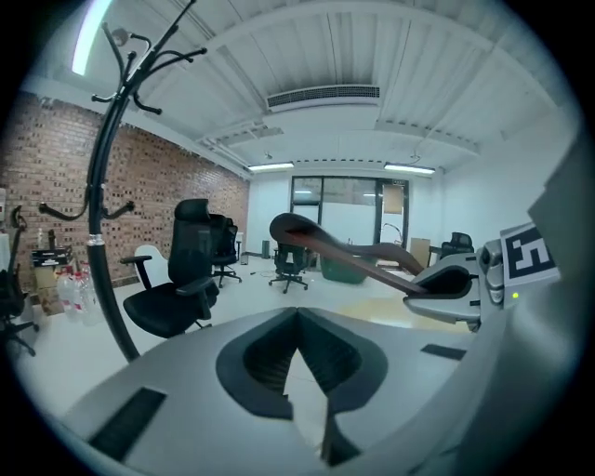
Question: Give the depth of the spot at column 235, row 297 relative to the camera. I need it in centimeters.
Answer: About 293.7 cm

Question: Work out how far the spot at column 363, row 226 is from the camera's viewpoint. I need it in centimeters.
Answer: About 618.6 cm

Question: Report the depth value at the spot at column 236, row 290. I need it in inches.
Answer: About 128.8 in

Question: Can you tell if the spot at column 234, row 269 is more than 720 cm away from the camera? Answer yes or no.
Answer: No

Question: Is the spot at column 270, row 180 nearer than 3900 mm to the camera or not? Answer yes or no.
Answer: No

